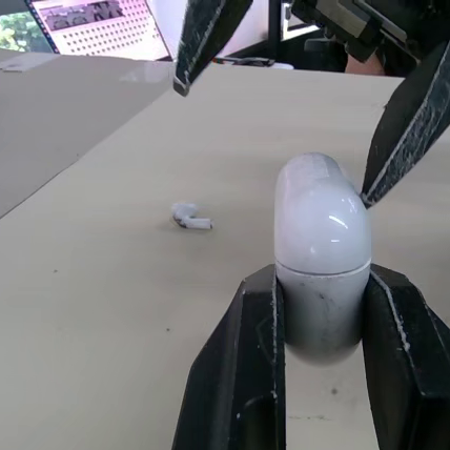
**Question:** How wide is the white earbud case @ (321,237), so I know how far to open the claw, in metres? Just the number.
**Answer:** 0.019

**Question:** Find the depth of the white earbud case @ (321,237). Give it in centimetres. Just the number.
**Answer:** 7.8

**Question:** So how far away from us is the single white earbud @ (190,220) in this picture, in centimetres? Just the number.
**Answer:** 26.0

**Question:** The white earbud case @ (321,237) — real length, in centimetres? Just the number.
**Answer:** 4.7

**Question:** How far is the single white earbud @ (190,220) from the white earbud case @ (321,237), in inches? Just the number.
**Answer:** 7.7

